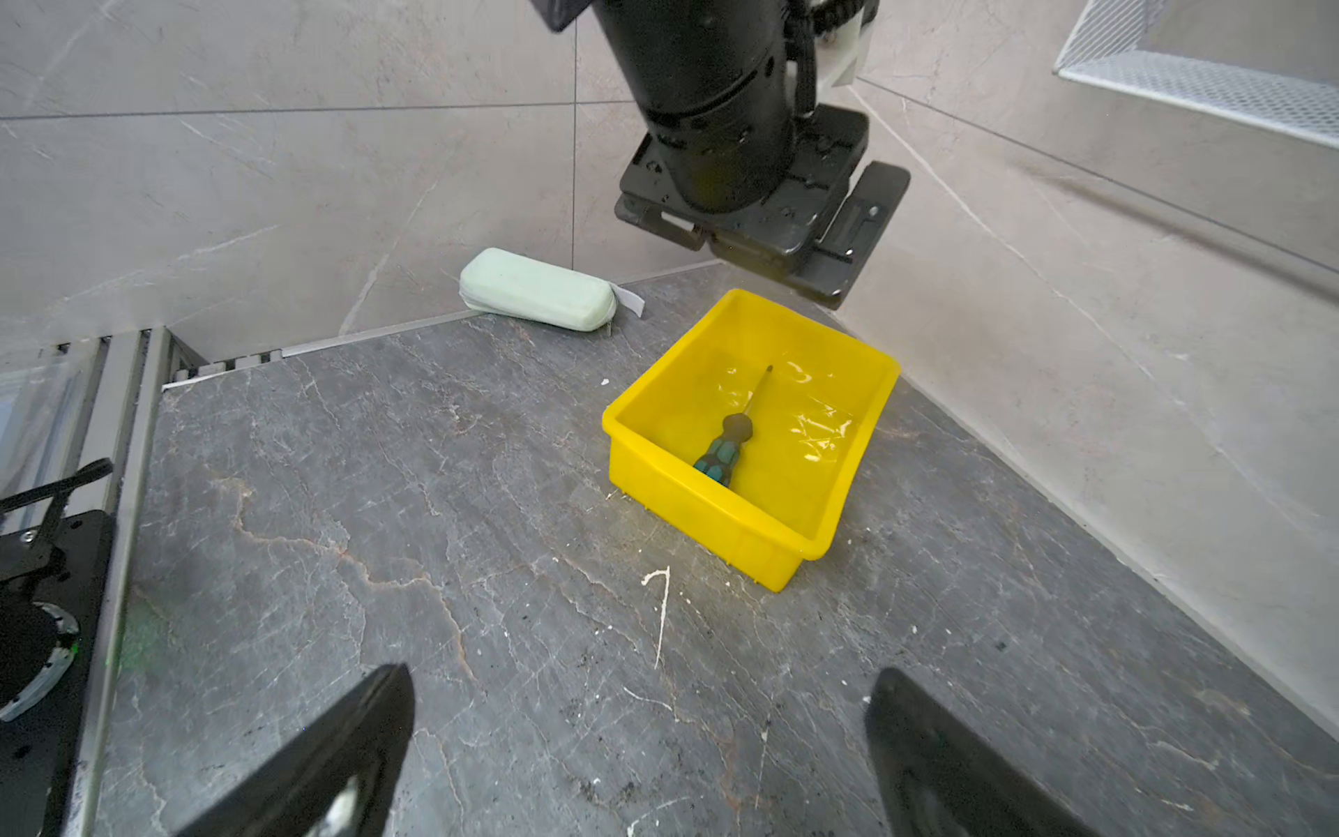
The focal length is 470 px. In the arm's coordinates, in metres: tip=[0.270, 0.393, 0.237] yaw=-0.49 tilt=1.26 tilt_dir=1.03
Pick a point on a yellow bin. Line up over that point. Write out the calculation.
Yellow bin: at (764, 521)
Going straight down, the gripper lands at: (591, 831)
Gap right in the image ≈ 0.098 m
Gap up in the image ≈ 0.137 m
Image right, in the arm's axes = (cos(yaw), sin(yaw)) = (cos(-0.49), sin(-0.49)) = (0.882, -0.471)
Image up, in the arm's axes = (-sin(yaw), cos(yaw)) = (0.471, 0.882)
Move = gap right × image right + gap up × image up = 0.098 × (0.882, -0.471) + 0.137 × (0.471, 0.882) = (0.151, 0.075) m
Target = tip + move = (0.270, 0.393) + (0.151, 0.075) = (0.421, 0.468) m
Distance to move = √(0.151² + 0.075²) = 0.169 m
Already lined up (within 0.02 m)? 0.169 ≥ 0.02, so no
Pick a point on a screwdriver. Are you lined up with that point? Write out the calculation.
Screwdriver: at (741, 425)
Going straight down, the gripper lands at: (591, 831)
Gap right in the image ≈ 0.114 m
Gap up in the image ≈ 0.259 m
Image right, in the arm's axes = (cos(yaw), sin(yaw)) = (cos(-0.49), sin(-0.49)) = (0.882, -0.471)
Image up, in the arm's axes = (-sin(yaw), cos(yaw)) = (0.471, 0.882)
Move = gap right × image right + gap up × image up = 0.114 × (0.882, -0.471) + 0.259 × (0.471, 0.882) = (0.223, 0.175) m
Target = tip + move = (0.270, 0.393) + (0.223, 0.175) = (0.493, 0.568) m
Distance to move = √(0.223² + 0.175²) = 0.283 m
Lined up (within 0.02 m)? 0.283 ≥ 0.02, so no
